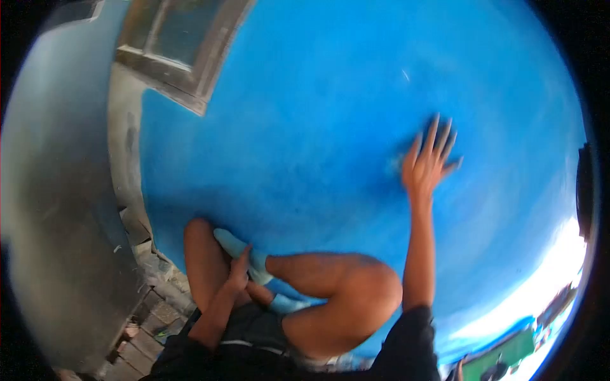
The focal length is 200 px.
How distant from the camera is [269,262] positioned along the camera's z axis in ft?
1.695

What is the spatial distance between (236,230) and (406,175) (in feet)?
1.683

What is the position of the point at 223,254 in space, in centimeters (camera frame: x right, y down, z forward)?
(-20.7, 18.3, 52.7)

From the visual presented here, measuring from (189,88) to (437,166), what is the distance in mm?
637

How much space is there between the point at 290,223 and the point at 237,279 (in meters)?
0.216

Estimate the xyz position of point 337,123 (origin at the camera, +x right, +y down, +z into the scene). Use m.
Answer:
(0.089, -0.142, 0.374)

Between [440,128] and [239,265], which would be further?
[239,265]

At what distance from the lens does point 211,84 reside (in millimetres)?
411

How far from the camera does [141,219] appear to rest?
83.3 cm

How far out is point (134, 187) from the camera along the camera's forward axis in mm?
736

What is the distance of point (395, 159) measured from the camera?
0.362 meters

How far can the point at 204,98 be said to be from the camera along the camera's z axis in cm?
43.2

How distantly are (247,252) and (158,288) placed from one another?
0.741 metres

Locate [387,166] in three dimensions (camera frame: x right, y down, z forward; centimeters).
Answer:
(19.6, -5.5, 37.6)

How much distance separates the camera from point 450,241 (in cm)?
39.1

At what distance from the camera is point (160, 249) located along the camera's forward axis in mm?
919

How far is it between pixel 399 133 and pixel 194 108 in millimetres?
512

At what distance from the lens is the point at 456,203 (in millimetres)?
347

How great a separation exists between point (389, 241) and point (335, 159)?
0.814ft
